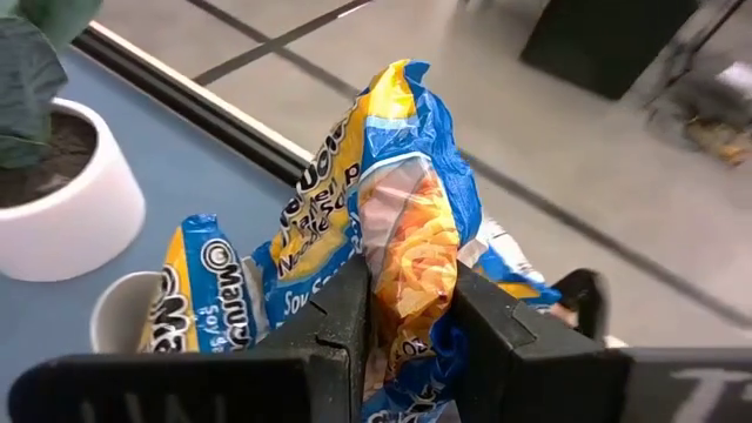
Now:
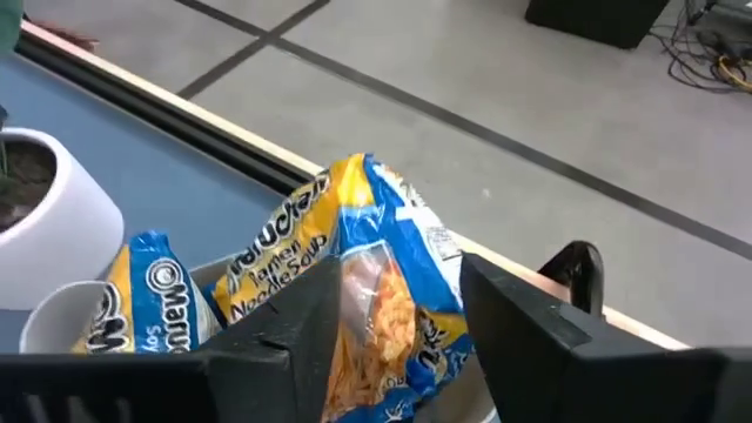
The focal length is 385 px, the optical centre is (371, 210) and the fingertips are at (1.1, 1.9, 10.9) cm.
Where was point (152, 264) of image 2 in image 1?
[205, 245]
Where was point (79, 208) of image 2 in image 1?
[112, 185]
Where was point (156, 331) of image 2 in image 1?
[214, 311]
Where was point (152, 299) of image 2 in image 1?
[208, 278]
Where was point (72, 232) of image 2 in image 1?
[103, 208]
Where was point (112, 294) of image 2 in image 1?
[170, 275]
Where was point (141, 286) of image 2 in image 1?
[197, 265]
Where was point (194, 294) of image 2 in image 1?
[245, 274]
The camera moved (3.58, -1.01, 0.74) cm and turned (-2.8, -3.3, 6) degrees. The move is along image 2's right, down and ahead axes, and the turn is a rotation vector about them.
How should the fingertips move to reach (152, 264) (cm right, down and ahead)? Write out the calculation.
In image 1: (205, 245)
Lens distortion: small
With the camera's turn undone = (205, 245) rotated by (2.8, 3.3, -6) degrees = (235, 241)
Disparity in x = 235 − 152 = 83 px
Pixels from centre = 235 − 371 = -136 px
Depth = (focal length × move right − pixels from centre × move ahead) ÷ disparity = (385 × 3.58 − (-136) × 0.74) ÷ 83 = (1378.3 − (-100.64)) ÷ 83 = 1478.94 ÷ 83 = 17.8 cm
Right of the camera ≈ -10.3 cm
Down from the camera ≈ 2.5 cm
Offset = (right, down, depth) − fingertips = (-10.3, 2.5, 17.8) − (1.1, 1.9, 10.9) = (-11.4, 0.6, 6.9) cm
Between the fingers? no
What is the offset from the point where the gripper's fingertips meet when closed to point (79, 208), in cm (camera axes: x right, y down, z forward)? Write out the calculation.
In image 1: (112, 185)
Lens distortion: small
With the camera's turn undone = (112, 185) rotated by (2.8, 3.3, -6) degrees = (140, 193)
Disparity in x = 140 − 79 = 61 px
Pixels from centre = 140 − 371 = -231 px
Depth = (focal length × move right − pixels from centre × move ahead) ÷ disparity = (385 × 3.58 − (-231) × 0.74) ÷ 61 = (1378.3 − (-170.94)) ÷ 61 = 1549.24 ÷ 61 = 25.4 cm
Right of the camera ≈ -19.6 cm
Down from the camera ≈ -0.1 cm
Offset = (right, down, depth) − fingertips = (-19.6, -0.1, 25.4) − (1.1, 1.9, 10.9) = (-20.7, -2.0, 14.5) cm
Between the fingers? no
